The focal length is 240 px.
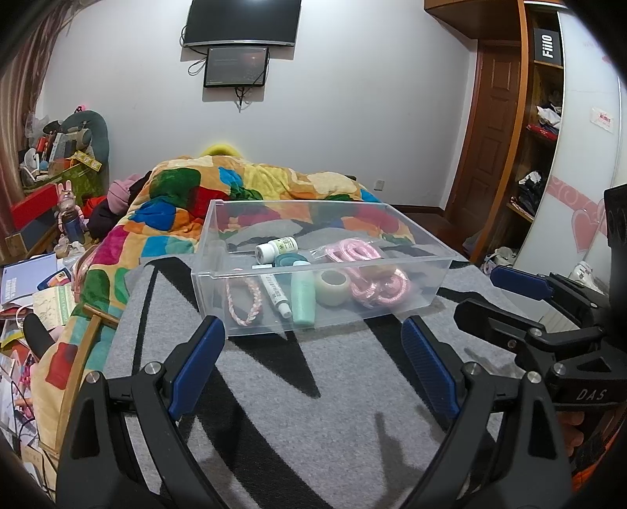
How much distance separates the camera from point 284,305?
7.55 inches

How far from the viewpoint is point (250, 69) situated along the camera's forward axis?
3.807ft

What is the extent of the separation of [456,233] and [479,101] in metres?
1.375

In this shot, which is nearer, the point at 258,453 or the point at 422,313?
the point at 258,453

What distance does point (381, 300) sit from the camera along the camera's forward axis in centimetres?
22.8

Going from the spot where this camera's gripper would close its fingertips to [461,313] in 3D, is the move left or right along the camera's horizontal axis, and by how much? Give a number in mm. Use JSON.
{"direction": "right", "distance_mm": 80}

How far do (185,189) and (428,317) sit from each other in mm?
670

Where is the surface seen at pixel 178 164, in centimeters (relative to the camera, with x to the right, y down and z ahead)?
(-45.0, -29.6, 67.4)

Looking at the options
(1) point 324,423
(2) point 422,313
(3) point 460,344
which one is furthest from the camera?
(2) point 422,313

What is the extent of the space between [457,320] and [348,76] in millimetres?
1869

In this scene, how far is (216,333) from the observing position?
98 mm

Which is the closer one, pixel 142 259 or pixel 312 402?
pixel 312 402

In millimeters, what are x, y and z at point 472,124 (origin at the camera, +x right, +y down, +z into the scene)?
(1539, -1239, 1705)

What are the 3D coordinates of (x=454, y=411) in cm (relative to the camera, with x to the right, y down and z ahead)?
(4.4, 5.0, 5.3)

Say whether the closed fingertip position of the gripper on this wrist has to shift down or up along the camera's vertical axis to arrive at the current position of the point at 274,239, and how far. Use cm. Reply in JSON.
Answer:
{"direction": "up", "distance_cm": 5.4}

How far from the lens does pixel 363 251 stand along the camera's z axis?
0.321m

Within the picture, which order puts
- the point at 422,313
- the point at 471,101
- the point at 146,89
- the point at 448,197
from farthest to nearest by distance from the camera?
the point at 448,197
the point at 471,101
the point at 146,89
the point at 422,313

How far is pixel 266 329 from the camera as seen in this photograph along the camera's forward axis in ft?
0.666

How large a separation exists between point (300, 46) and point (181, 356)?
183.7cm

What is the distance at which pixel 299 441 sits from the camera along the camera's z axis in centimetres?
12.5

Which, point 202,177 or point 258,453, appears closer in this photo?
point 258,453

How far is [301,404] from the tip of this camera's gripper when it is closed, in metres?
0.080

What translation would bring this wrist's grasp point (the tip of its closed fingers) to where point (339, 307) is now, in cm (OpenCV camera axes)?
(2.3, 1.5, 8.4)

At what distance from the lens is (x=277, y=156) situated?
164.1cm

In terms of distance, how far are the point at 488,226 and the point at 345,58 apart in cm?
151.7

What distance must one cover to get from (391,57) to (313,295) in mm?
2061

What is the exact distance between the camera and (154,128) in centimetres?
121.7
